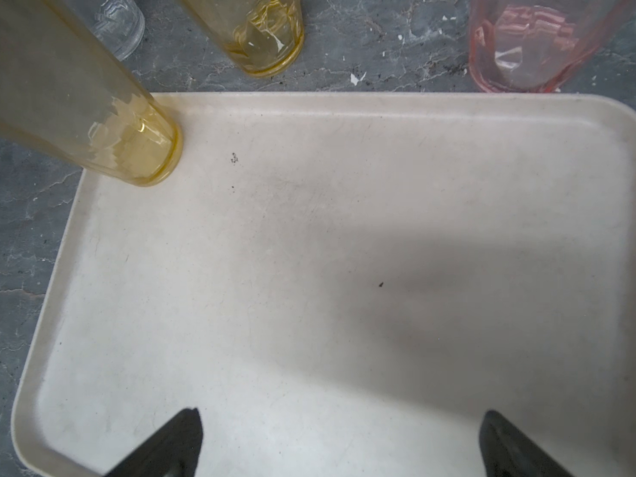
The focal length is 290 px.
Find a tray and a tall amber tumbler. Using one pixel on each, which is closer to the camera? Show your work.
Tray: pixel (385, 265), depth: about 17.8 cm
Tall amber tumbler: pixel (38, 84), depth: about 14.5 cm
Compare the depths: 14.5 < 17.8
Answer: tall amber tumbler
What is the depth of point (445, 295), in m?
0.17
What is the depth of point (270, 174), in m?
0.21
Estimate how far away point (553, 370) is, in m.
0.15
